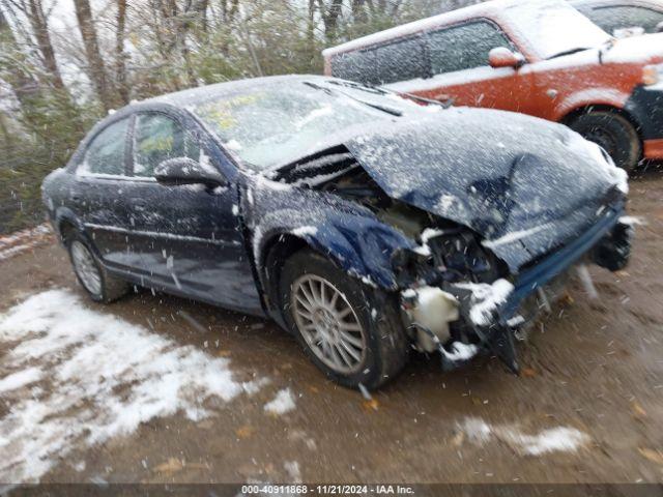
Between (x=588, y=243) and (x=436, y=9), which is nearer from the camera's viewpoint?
(x=588, y=243)

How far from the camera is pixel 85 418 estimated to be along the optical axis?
310cm

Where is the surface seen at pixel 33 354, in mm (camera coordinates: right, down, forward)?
(-2269, 809, 4039)

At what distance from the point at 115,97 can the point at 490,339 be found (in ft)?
28.7

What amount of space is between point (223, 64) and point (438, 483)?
8.69m

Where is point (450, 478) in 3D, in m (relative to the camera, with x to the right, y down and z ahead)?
(0.49, 0.96, 2.20)

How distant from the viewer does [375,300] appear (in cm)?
240

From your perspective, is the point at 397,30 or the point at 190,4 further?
the point at 190,4

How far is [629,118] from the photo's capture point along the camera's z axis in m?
4.81

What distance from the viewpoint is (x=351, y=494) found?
7.29 ft

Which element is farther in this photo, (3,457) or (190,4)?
(190,4)

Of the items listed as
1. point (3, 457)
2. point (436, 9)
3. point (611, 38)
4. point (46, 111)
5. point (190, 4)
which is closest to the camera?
point (3, 457)

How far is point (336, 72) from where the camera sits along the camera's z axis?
681cm

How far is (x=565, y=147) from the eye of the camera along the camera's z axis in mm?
2914

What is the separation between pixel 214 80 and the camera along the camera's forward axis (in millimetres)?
9156

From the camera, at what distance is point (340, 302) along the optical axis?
8.59ft

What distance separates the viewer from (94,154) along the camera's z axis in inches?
169

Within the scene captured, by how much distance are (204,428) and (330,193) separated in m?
1.42

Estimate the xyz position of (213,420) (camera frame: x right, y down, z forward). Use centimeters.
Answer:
(-64, 93, 287)

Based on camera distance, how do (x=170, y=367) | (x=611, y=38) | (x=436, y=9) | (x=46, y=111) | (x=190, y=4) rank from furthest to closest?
1. (x=436, y=9)
2. (x=190, y=4)
3. (x=46, y=111)
4. (x=611, y=38)
5. (x=170, y=367)

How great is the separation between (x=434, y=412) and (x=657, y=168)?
4306 mm

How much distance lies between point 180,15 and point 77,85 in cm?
225

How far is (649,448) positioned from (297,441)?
60.1 inches
